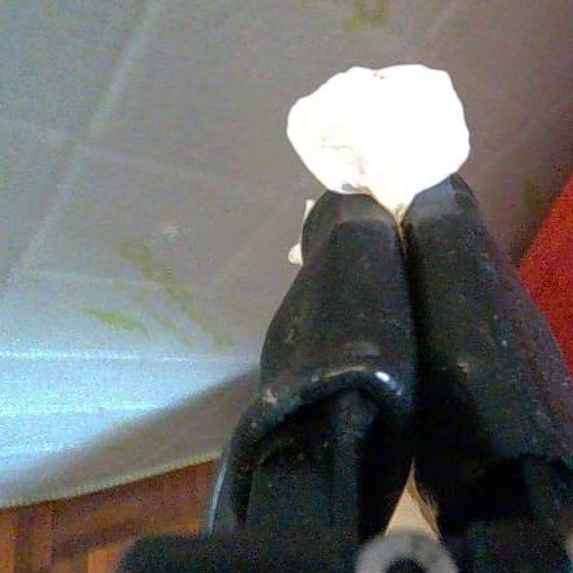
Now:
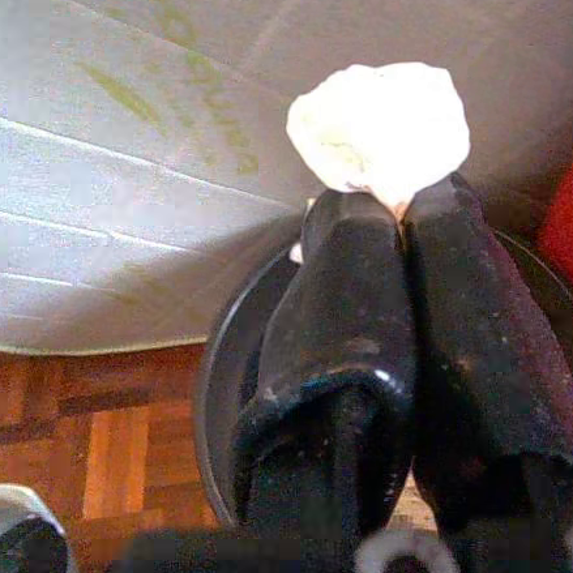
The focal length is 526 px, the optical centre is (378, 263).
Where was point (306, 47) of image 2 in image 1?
[263, 267]
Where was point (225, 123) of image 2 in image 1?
[201, 320]
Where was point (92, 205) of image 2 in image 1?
[86, 392]
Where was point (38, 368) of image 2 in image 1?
[26, 518]
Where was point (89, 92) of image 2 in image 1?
[88, 325]
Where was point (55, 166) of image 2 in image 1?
[56, 374]
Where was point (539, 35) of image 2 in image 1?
hidden
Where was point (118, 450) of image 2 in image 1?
out of view
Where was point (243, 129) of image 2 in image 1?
[216, 321]
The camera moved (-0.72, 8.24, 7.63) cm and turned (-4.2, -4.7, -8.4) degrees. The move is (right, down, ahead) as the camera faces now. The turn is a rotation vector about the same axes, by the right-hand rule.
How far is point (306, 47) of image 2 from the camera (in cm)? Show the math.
In image 1: (263, 267)
Lens distortion: small
With the camera's turn undone = (263, 267) rotated by (4.2, 4.7, 8.4) degrees = (311, 215)
Shift in y = 215 - 47 = 168 px
Pixels from centre = 215 - 263 = -48 px
Depth = (focal length * move down - pixels from centre * move ahead) / shift = (526 * 8.24 - (-48) * 7.63) / 168 = (4334.24 - (-366.24)) / 168 = 4700.48 / 168 = 28.0 cm
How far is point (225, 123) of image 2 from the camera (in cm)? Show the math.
In image 1: (201, 320)
Lens distortion: small
With the camera's turn undone = (201, 320) rotated by (4.2, 4.7, 8.4) degrees = (245, 258)
Shift in y = 258 - 123 = 135 px
Pixels from centre = 258 - 263 = -5 px
Depth = (focal length * move down - pixels from centre * move ahead) / shift = (526 * 8.24 - (-5) * 7.63) / 135 = (4334.24 - (-38.15)) / 135 = 4372.39 / 135 = 32.4 cm
